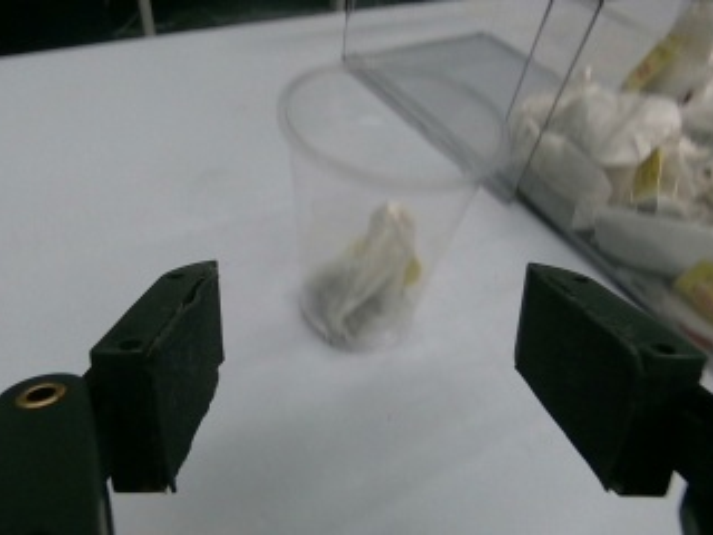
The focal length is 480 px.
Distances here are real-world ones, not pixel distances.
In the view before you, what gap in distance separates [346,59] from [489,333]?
0.244 m

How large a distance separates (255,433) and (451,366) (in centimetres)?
8.3

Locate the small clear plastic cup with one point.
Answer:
(375, 224)

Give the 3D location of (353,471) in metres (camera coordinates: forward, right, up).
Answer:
(0.167, -0.001, -0.071)

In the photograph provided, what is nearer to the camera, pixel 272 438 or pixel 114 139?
pixel 272 438

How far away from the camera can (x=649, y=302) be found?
0.754 feet

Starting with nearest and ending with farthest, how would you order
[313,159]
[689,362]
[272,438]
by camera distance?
1. [689,362]
2. [313,159]
3. [272,438]

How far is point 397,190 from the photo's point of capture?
0.126 meters

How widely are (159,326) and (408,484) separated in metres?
0.126

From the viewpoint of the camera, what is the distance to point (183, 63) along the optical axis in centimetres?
34.0

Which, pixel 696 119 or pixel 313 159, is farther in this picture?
pixel 696 119

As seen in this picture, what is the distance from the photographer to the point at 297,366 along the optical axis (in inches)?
7.55

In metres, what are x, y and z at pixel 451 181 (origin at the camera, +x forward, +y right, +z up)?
(0.128, 0.024, 0.022)

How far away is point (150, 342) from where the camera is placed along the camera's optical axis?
0.220 ft

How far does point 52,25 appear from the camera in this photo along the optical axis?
51.84 inches

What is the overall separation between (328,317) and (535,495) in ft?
0.316

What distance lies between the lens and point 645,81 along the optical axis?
27.5 centimetres

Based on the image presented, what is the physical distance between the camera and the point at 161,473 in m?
0.070
